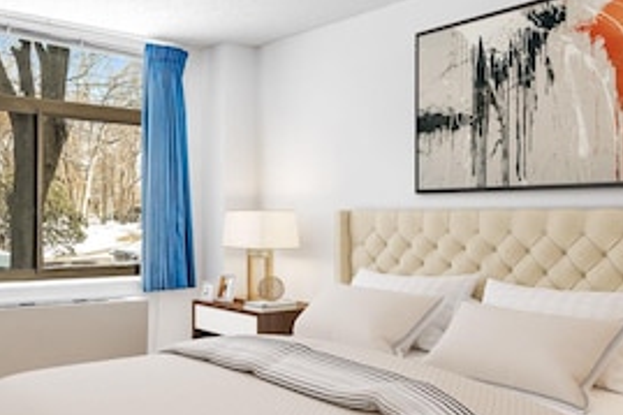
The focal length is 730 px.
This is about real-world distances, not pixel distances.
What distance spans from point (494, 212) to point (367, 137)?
115cm

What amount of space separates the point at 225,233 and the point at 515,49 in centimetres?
227

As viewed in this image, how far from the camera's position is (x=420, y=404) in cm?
223

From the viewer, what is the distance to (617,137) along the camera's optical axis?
3348 millimetres

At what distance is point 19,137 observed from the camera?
4.89m

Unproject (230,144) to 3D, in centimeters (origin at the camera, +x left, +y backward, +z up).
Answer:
(61, -543, 47)

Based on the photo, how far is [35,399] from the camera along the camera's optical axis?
2.58 m

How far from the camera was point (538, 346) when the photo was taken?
2798mm

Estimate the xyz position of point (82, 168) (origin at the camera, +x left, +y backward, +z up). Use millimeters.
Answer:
(1650, -5173, 281)

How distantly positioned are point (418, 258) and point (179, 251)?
1979 millimetres

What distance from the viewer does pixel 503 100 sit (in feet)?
12.5

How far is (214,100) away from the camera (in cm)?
558

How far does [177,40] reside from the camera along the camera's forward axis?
210 inches

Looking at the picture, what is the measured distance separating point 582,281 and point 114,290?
3.25 meters

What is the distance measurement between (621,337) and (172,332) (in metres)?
3.42

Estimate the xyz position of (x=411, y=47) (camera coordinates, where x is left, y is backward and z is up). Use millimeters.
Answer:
(-588, -4343, 950)

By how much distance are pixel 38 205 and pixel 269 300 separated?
1.72 m

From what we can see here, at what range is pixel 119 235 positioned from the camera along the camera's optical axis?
5375 mm
